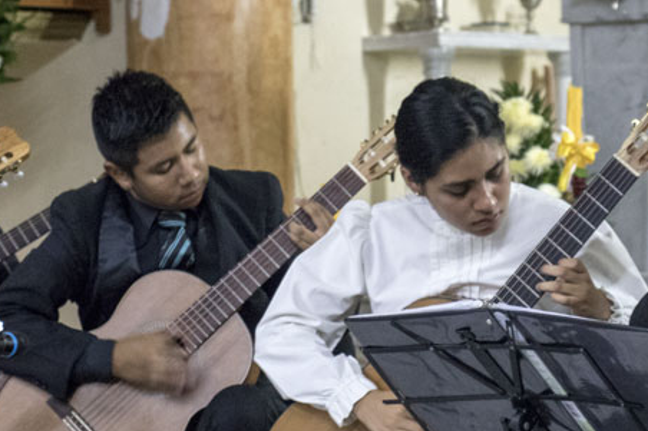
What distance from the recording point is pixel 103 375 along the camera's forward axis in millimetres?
3728

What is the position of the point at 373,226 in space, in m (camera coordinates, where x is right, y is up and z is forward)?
(0.11, -0.03, 3.58)

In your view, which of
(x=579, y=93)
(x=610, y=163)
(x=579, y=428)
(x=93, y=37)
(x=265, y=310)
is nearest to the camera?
(x=579, y=428)

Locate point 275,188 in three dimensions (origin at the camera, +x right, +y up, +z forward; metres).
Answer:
(-0.13, 0.07, 4.13)

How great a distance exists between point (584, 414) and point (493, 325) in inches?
9.1

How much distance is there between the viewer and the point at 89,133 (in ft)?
23.1

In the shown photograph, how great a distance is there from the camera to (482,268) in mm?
3433

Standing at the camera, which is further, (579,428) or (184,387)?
(184,387)

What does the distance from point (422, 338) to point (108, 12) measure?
4471 mm

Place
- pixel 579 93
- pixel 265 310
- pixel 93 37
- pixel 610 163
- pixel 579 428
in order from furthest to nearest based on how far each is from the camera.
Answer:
pixel 93 37, pixel 579 93, pixel 265 310, pixel 610 163, pixel 579 428

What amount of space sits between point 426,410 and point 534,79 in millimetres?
5811

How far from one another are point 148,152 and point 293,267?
1.77 feet

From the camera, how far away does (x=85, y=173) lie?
7.06 meters

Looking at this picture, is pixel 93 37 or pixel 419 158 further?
pixel 93 37

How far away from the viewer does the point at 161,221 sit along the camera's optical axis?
3999 mm

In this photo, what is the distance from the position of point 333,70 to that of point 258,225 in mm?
3546

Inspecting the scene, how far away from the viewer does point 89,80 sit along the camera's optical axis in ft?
23.0

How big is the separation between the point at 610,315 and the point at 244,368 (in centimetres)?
92

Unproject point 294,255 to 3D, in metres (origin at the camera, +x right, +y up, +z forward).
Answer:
(-0.07, -0.10, 3.85)

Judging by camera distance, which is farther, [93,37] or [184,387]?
[93,37]

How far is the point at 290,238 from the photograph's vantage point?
3798 millimetres

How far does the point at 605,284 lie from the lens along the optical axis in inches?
133

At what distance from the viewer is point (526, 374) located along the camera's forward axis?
2636 mm
